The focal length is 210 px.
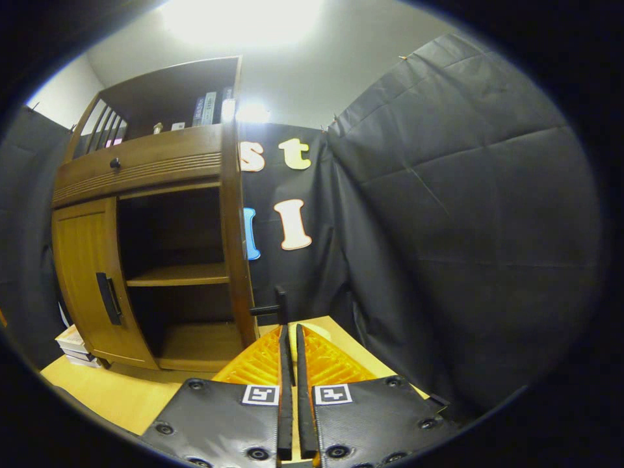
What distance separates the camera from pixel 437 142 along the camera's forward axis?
0.600m

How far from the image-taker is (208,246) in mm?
686

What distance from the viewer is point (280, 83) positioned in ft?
4.510

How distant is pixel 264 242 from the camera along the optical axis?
46.64 inches

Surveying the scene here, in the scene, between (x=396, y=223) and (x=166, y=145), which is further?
(x=396, y=223)

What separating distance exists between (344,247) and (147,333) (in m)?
1.053

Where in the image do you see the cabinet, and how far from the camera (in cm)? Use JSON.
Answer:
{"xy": [151, 247], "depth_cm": 59.3}

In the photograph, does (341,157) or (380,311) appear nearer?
(380,311)

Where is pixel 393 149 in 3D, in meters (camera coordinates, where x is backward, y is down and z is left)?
(-0.810, -0.421, -0.367)

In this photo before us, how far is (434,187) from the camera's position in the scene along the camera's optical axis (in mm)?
654

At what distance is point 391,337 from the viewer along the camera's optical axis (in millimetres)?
854

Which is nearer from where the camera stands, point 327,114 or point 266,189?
point 266,189

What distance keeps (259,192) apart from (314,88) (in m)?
1.291

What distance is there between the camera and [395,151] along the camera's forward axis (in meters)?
0.804

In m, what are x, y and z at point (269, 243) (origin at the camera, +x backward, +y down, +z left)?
(-1.194, 0.062, 0.245)

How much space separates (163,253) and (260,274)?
0.631 m

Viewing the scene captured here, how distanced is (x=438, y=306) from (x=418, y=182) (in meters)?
0.539

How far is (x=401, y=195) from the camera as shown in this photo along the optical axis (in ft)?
2.653
